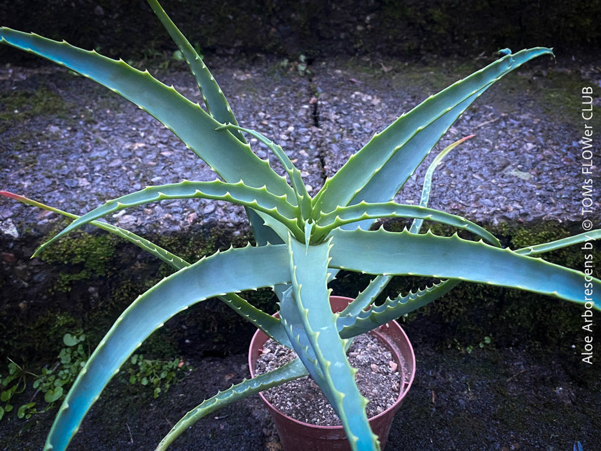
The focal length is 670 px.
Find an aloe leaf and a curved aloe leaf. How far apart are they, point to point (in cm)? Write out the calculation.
Aloe leaf: at (194, 191), depth ≈ 35.7 cm
Curved aloe leaf: at (453, 261), depth ≈ 37.2 cm
Offset in the image plane ≈ 14.6 cm
Depth offset = 37.2 − 35.7 = 1.5 cm
Straight-line distance = √(offset in the image plane² + depth offset²) = √(14.6² + 1.5²) = 14.7 cm
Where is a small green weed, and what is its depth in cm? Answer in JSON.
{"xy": [155, 372], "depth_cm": 59.1}
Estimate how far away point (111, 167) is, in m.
0.606
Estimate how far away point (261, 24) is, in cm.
73.5
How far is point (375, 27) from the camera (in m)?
0.744
